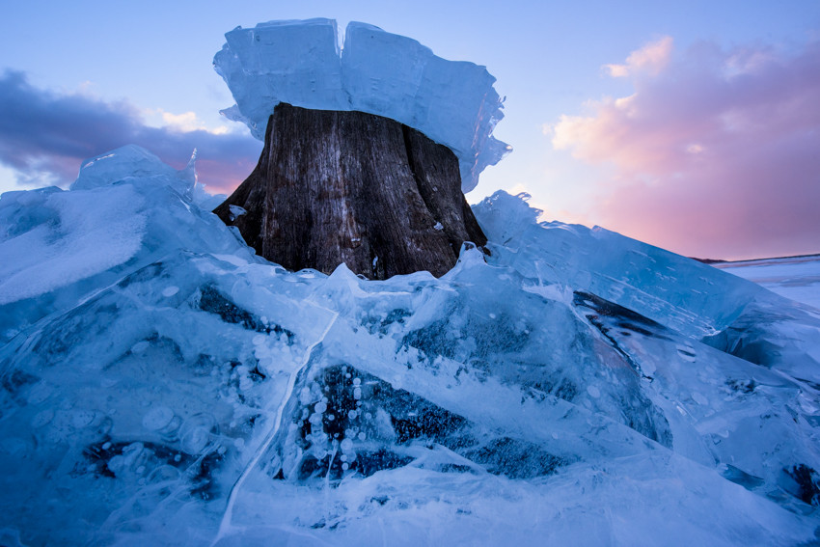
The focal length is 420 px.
the translucent ice shard at x=362, y=83 depth value: 112.3 centimetres
the translucent ice shard at x=362, y=83 actual length: 78.0 centimetres
